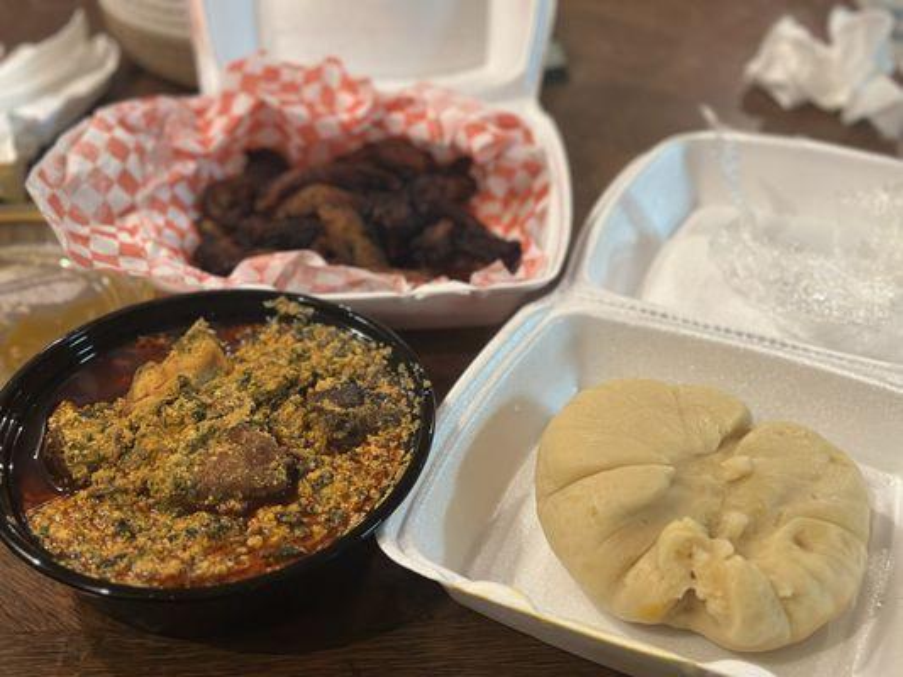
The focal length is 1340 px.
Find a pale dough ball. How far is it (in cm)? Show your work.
Location: (702, 511)
Endpoints: (539, 451), (861, 576)
Size in pixels = √((861 − 539)² + (576 − 451)²) = 345 px
Actual size ≈ 12.4 cm
Depth = focal length × actual size ÷ size in pixels = 1340 × 12.4 ÷ 345 = 48.2 cm
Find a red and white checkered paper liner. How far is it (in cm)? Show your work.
Location: (297, 115)
Endpoints: (27, 187), (541, 156)
Size in pixels = √((541 − 27)² + (187 − 156)²) = 515 px
Actual size ≈ 25.7 cm
Depth = focal length × actual size ÷ size in pixels = 1340 × 25.7 ÷ 515 = 66.9 cm
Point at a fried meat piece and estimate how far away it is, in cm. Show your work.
Location: (226, 474)
Endpoints: (148, 489), (295, 462)
Size in pixels = √((295 − 148)² + (489 − 462)²) = 149 px
Actual size ≈ 5.3 cm
Depth = focal length × actual size ÷ size in pixels = 1340 × 5.3 ÷ 149 = 47.7 cm
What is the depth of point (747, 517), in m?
0.481
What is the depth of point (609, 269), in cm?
62.6
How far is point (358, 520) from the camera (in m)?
0.464
